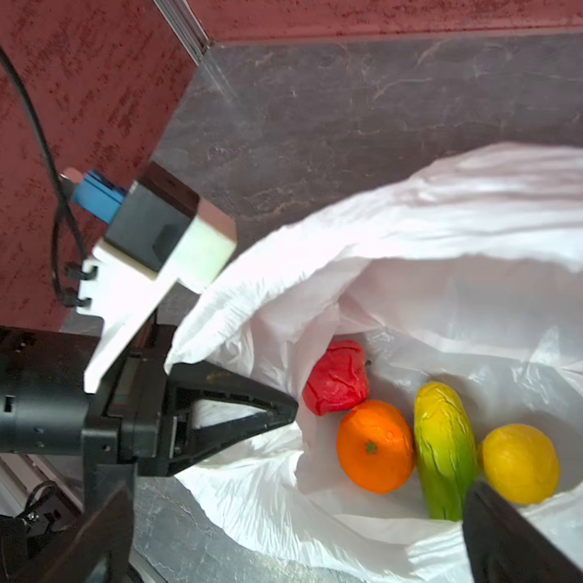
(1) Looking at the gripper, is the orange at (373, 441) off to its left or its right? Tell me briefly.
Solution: Pretty sure it's right.
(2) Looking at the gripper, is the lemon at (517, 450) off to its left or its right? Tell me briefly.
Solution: Pretty sure it's right.
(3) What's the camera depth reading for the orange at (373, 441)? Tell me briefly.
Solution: Approximately 310 mm.
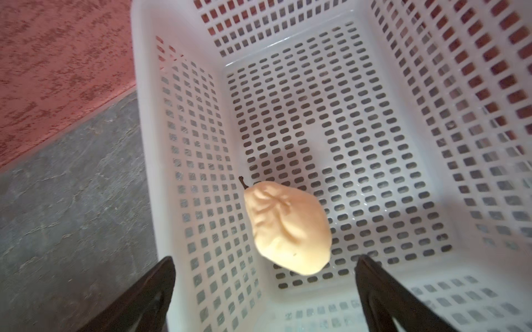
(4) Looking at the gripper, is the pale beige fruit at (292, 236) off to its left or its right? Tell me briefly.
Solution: Pretty sure it's right.
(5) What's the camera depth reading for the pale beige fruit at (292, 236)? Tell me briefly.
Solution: Approximately 149 mm.
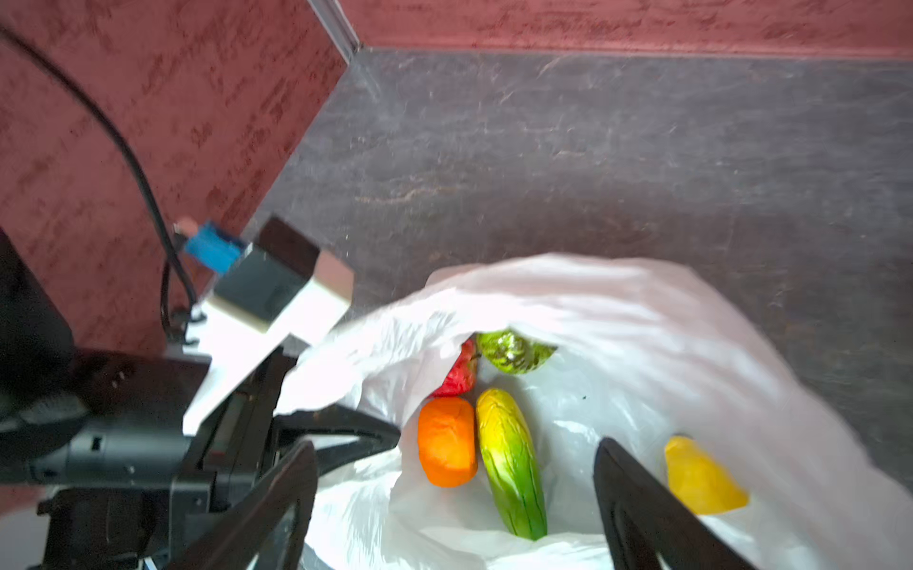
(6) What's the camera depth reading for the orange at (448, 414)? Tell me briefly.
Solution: Approximately 305 mm.
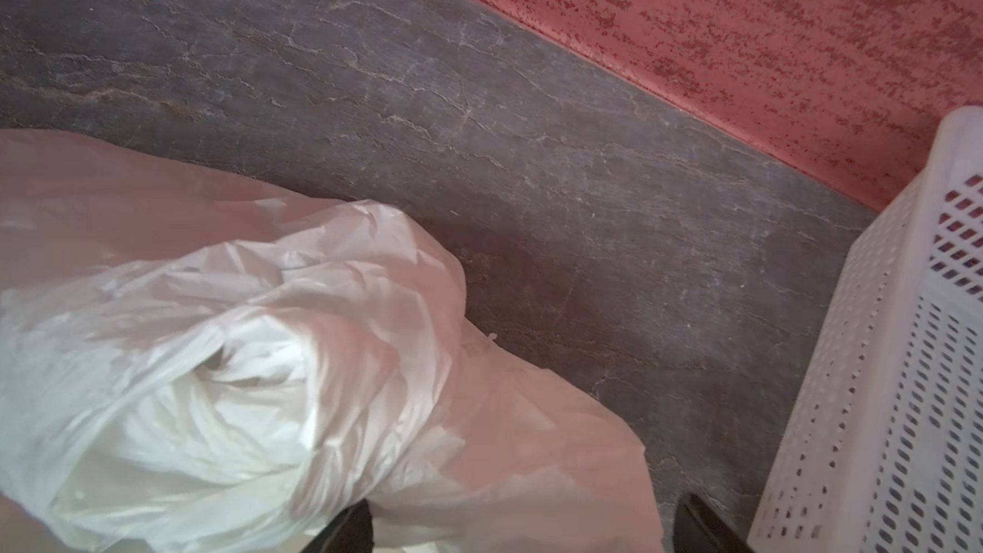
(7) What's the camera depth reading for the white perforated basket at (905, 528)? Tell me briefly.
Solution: Approximately 248 mm.
